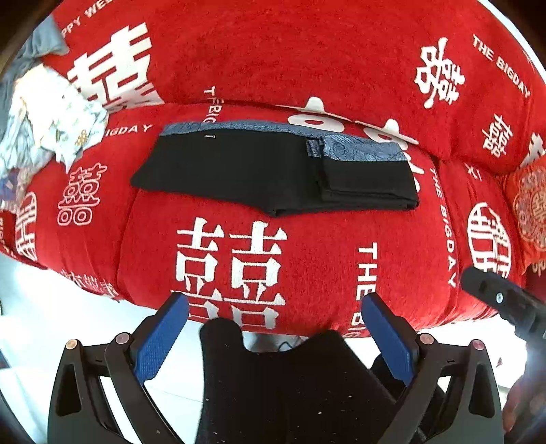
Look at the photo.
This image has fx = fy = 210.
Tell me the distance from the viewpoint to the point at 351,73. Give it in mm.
around 350 mm
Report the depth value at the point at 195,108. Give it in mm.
around 476 mm
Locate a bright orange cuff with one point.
I don't see any bright orange cuff in this image.
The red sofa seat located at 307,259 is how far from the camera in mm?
around 368 mm
